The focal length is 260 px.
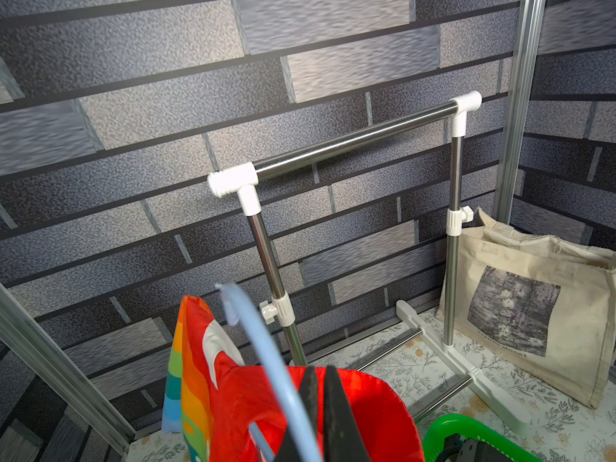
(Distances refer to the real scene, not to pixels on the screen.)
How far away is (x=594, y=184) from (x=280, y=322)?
0.731 metres

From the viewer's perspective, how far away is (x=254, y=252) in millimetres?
631

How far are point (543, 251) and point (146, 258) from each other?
89.1 centimetres

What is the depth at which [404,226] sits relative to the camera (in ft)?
2.409

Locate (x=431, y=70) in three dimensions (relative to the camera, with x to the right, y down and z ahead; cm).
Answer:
(28.4, -34.7, 58.6)

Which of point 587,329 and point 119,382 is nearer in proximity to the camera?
point 587,329

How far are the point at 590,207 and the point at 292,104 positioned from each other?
2.318ft

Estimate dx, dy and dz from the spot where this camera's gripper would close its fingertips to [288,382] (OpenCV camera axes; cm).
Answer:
(-0.8, -1.4, -2.9)

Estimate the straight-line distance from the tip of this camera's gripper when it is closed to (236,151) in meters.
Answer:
0.502

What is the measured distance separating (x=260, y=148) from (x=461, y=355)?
666 millimetres

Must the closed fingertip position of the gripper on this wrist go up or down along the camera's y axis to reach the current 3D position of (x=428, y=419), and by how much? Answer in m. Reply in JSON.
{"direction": "down", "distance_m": 0.346}

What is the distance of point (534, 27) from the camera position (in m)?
0.573

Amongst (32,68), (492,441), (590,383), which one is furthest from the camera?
(590,383)

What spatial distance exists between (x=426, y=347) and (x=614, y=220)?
49.8 cm

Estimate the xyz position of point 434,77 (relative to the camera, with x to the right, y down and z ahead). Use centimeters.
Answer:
(29.6, -33.6, 59.5)

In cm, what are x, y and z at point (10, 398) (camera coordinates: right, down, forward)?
(-53.9, 28.4, 49.2)

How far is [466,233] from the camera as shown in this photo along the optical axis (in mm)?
612

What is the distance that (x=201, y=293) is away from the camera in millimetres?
630

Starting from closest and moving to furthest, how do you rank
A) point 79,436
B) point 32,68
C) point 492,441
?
point 32,68
point 492,441
point 79,436

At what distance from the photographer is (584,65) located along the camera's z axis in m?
0.514

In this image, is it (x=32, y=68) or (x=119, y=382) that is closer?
(x=32, y=68)

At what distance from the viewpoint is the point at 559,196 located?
62.8cm

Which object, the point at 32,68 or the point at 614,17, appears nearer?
the point at 32,68

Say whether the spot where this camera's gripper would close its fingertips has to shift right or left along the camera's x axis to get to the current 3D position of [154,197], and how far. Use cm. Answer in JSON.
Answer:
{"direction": "left", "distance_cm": 30.2}

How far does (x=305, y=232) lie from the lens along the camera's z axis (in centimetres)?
65.2

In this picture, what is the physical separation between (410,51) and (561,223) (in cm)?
55.5

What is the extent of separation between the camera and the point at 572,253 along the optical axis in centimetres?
54.4
